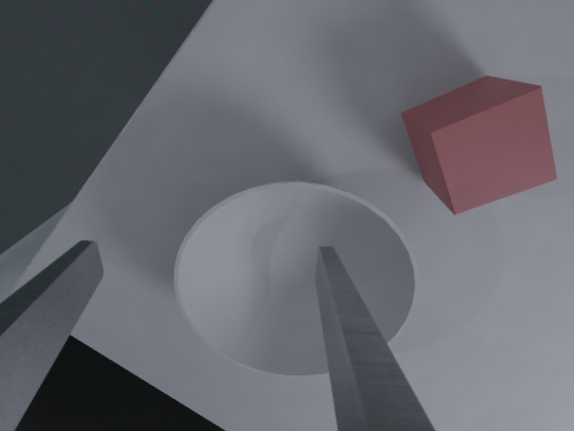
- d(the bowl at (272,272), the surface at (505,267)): 19.3 cm.
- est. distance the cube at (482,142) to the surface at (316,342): 19.9 cm.
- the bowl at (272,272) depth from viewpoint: 30.5 cm.
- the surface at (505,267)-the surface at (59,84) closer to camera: The surface at (505,267).
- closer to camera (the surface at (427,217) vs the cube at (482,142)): The cube at (482,142).
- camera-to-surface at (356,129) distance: 25.0 cm.
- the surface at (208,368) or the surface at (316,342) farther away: The surface at (208,368).
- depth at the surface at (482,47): 22.6 cm.
